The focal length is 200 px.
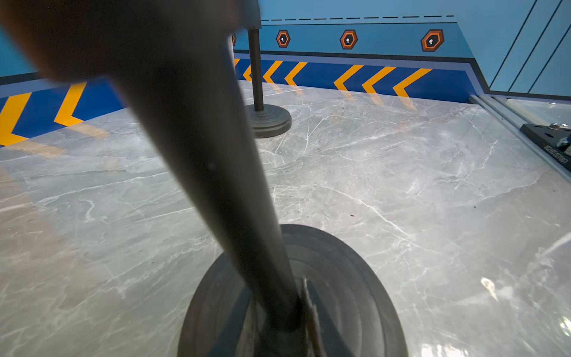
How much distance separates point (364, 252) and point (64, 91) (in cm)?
55.1

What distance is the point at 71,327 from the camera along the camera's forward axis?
0.386ft

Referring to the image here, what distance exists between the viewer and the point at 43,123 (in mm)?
355

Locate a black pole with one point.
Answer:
(216, 172)

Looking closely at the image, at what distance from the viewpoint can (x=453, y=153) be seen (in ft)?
0.905

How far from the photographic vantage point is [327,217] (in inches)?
7.29

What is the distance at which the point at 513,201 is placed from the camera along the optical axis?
0.200 meters

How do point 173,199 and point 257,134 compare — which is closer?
point 173,199

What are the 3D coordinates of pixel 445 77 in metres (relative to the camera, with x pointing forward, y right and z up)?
(0.506, 0.421, 0.230)

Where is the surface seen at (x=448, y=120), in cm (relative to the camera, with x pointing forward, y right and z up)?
(37.4, 31.7, 9.6)

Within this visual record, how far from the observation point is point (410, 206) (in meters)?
0.196

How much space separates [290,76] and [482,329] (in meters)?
0.685

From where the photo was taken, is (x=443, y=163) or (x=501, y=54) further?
(x=501, y=54)

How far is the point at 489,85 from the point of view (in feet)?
1.577

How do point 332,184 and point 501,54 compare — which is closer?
point 332,184

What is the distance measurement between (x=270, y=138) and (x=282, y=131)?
0.025 meters

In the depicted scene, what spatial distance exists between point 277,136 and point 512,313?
28.2 cm

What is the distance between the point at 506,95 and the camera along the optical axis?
47.8 centimetres
